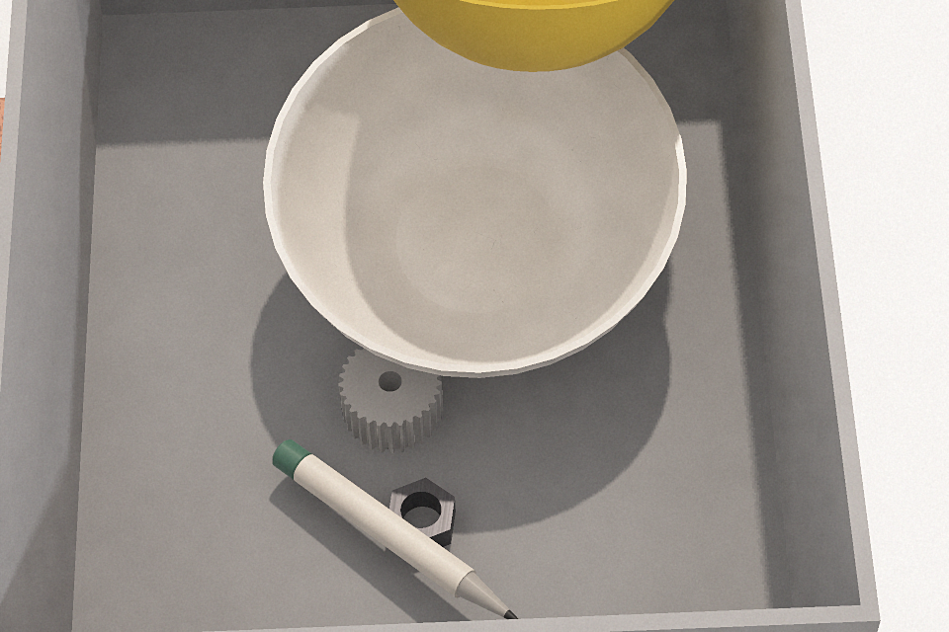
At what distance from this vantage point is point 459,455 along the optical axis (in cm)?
105.8

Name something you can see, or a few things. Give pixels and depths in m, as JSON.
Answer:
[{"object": "nut", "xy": [427, 499], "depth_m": 1.040}, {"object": "marker", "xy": [386, 526], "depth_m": 1.013}]

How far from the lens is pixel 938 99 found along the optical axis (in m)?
1.152

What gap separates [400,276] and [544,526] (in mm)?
126

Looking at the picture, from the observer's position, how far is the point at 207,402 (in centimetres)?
107.3

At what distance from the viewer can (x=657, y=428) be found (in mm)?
1063

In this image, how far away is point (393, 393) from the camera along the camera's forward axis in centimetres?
104.8

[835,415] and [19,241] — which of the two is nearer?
[835,415]

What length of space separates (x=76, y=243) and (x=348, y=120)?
12.6 cm

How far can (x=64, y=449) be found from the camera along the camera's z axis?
102.1cm

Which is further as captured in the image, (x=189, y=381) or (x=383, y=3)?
(x=383, y=3)

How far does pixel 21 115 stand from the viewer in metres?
0.950

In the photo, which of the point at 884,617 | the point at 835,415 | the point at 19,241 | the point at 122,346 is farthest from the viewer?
the point at 122,346

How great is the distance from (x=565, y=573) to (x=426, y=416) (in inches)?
3.40

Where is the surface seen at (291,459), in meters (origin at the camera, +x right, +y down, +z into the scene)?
(-0.074, 0.058, 1.034)

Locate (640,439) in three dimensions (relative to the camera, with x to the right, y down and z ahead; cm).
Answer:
(6.9, 5.2, 106.0)

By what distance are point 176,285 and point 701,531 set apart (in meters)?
0.252

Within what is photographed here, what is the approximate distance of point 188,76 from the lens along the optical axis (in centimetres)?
116.2
